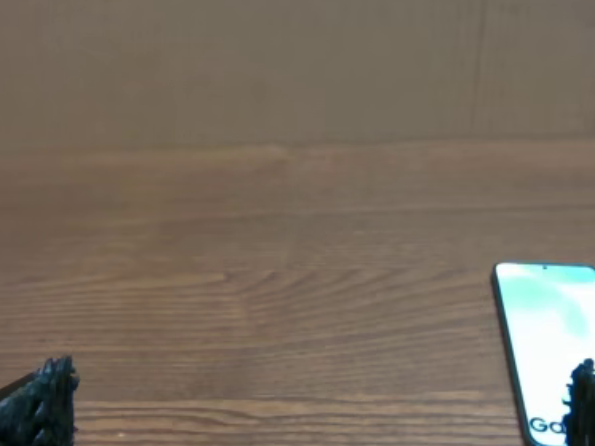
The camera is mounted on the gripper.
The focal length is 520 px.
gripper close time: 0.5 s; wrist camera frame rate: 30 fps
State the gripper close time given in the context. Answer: The gripper close time is 0.5 s.
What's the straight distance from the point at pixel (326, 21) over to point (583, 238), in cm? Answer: The straight-line distance between the point at pixel (326, 21) and point (583, 238) is 34.2 cm.
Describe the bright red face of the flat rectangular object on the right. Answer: The face of that flat rectangular object isn't red; it is mostly white with a pale green tint.
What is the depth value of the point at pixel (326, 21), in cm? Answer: In this image, the depth of the point at pixel (326, 21) is roughly 55.9 cm.
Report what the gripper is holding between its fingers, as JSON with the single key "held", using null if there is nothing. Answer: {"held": null}
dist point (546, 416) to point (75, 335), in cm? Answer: distance from point (546, 416) to point (75, 335) is roughly 30.3 cm
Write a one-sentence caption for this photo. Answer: A brown wood-grain surface seen between two dark gripper fingertips, with a phone-like object that has a bright screen at the right edge.
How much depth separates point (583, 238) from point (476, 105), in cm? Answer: The additional distance from the camera to point (476, 105), beyond point (583, 238), is 17.2 cm.
